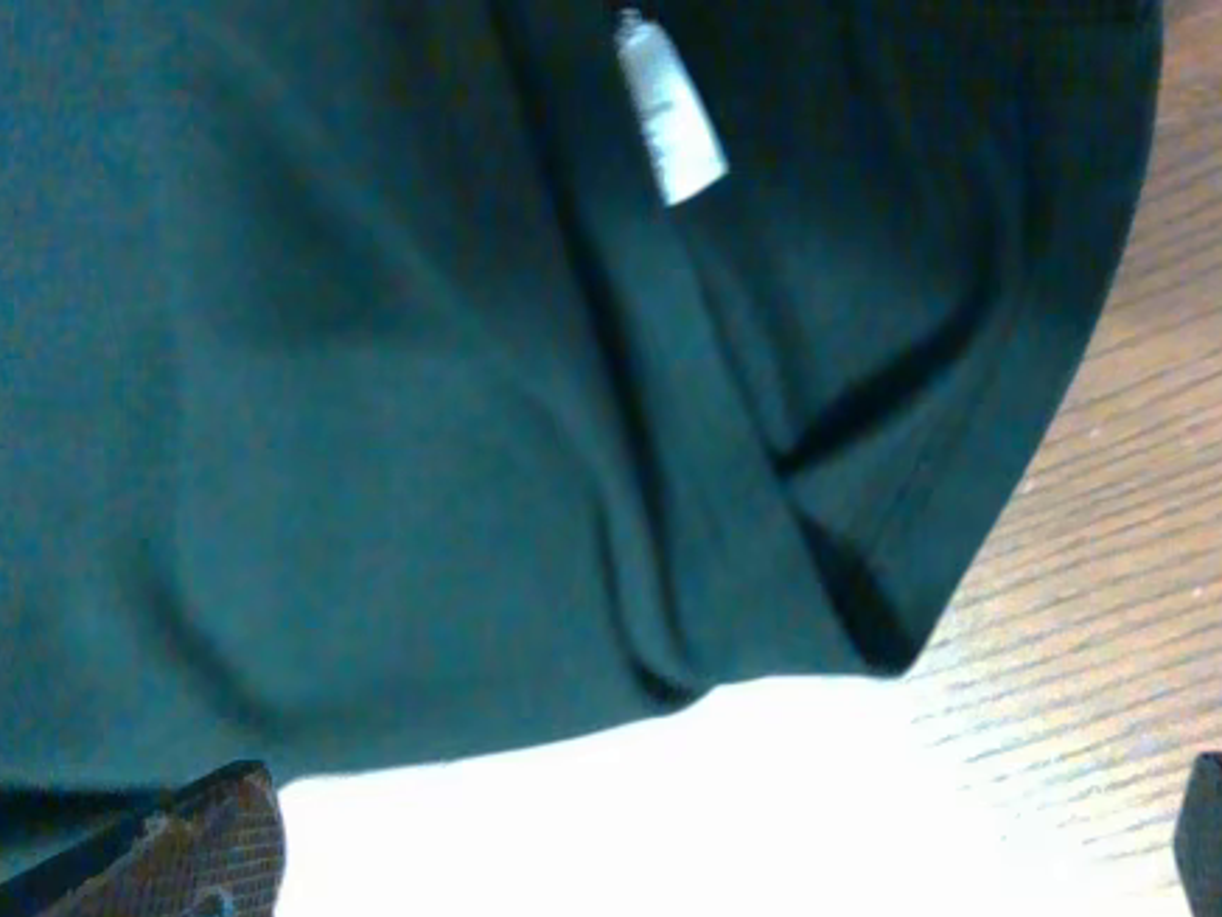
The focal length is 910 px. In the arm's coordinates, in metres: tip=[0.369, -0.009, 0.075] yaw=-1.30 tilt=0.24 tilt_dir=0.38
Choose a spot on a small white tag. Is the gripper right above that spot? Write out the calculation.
Small white tag: at (665, 99)
Spot straight below the gripper: (735, 599)
Offset right in the image ≈ -0.013 m
Offset up in the image ≈ 0.091 m
Image right, in the arm's axes = (cos(yaw), sin(yaw)) = (cos(-1.30), sin(-1.30)) = (0.267, -0.964)
Image up, in the arm's axes = (-sin(yaw), cos(yaw)) = (0.964, 0.267)
Move = offset right × image right + offset up × image up = -0.013 × (0.267, -0.964) + 0.091 × (0.964, 0.267) = (0.084, 0.037) m
Goal = tip + move = (0.369, -0.009) + (0.084, 0.037) = (0.453, 0.028) m
Distance to move = √(0.084² + 0.037²) = 0.092 m
Lined up (within 0.02 m)? 0.092 ≥ 0.02, so no
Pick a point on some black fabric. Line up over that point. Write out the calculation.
Black fabric: at (390, 452)
Spot straight below the gripper: (735, 599)
Offset right in the image ≈ -0.066 m
Offset up in the image ≈ 0.028 m
Image right, in the arm's axes = (cos(yaw), sin(yaw)) = (cos(-1.30), sin(-1.30)) = (0.267, -0.964)
Image up, in the arm's axes = (-sin(yaw), cos(yaw)) = (0.964, 0.267)
Move = offset right × image right + offset up × image up = -0.066 × (0.267, -0.964) + 0.028 × (0.964, 0.267) = (0.009, 0.071) m
Goal = tip + move = (0.369, -0.009) + (0.009, 0.071) = (0.378, 0.062) m
Distance to move = √(0.009² + 0.071²) = 0.072 m
Already lined up (within 0.02 m)? 0.072 ≥ 0.02, so no
